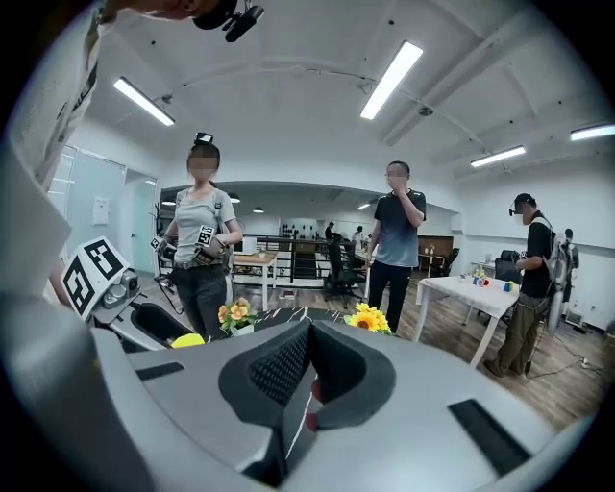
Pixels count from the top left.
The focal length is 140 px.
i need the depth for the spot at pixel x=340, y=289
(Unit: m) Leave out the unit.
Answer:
2.66
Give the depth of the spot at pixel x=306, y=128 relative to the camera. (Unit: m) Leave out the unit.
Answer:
2.63
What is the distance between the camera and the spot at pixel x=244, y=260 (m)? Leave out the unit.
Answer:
1.84
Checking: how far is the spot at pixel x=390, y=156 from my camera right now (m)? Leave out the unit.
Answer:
2.93
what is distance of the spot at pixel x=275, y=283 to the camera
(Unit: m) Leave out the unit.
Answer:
2.91
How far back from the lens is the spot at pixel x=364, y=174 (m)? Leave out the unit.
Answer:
2.93
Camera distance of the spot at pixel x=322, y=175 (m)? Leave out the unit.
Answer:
2.83
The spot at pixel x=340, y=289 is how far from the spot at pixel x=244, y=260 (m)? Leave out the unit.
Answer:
1.77
